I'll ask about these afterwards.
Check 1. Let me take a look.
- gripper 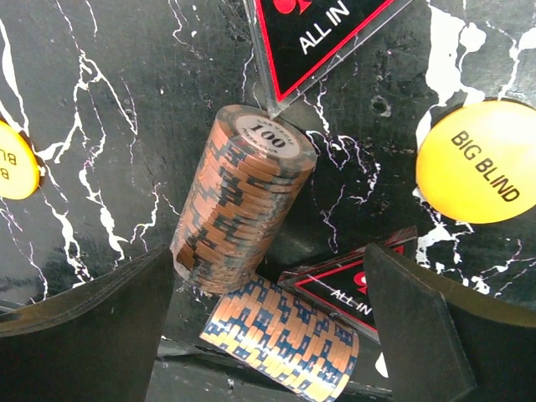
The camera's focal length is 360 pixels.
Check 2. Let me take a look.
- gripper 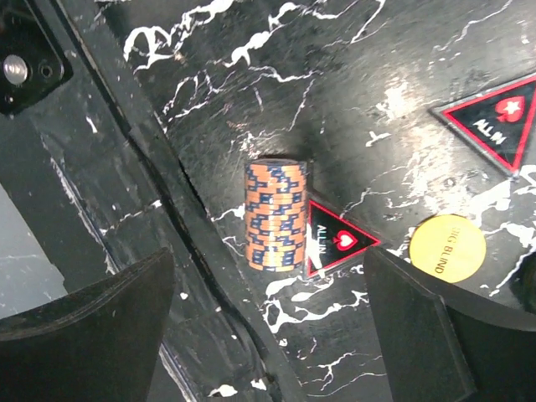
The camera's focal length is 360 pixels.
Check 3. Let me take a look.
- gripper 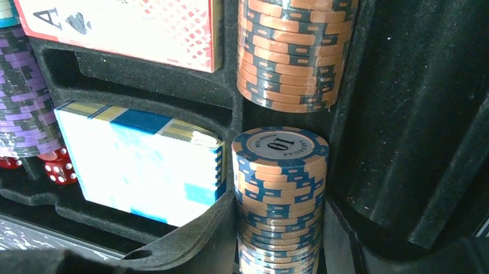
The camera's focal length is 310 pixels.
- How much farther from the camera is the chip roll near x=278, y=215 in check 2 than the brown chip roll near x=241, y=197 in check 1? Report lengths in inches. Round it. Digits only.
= 4
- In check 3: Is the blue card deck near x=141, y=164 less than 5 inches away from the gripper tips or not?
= yes
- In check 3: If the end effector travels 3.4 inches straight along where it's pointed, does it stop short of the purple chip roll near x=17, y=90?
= no
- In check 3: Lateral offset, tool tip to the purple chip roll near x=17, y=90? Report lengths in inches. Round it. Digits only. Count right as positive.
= -5
